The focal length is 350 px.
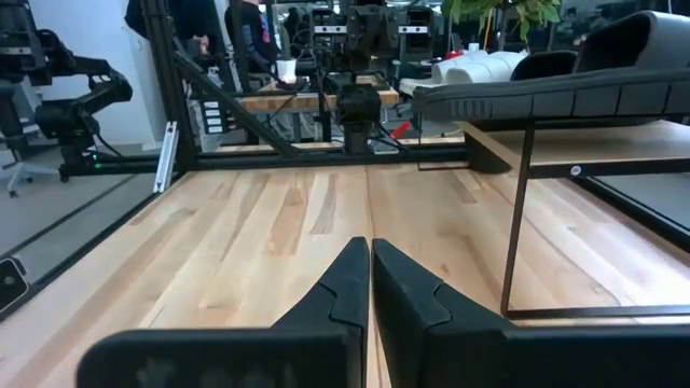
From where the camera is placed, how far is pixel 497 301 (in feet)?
1.130

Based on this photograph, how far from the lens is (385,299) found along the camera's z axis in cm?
8.4

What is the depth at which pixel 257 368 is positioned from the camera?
36 mm

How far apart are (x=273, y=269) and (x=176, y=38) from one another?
1.691 feet

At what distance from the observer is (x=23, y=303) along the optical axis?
0.363 metres

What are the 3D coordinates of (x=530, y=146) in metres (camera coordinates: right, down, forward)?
(0.137, -0.034, 0.256)

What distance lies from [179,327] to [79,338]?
8.8cm

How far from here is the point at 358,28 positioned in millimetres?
491

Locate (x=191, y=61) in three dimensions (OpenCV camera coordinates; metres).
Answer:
(-0.292, -0.251, 0.672)

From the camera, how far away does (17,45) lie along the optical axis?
0.554 m

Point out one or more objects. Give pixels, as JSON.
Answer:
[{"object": "shelf", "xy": [539, 141]}]

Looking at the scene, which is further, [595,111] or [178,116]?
[178,116]

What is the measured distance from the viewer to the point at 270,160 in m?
0.744

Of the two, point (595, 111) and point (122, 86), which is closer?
point (595, 111)

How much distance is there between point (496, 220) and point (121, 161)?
0.765 meters

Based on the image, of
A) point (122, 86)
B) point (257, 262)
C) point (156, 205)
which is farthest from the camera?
point (122, 86)

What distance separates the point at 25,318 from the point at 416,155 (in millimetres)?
638

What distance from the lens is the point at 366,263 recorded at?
8.7 cm
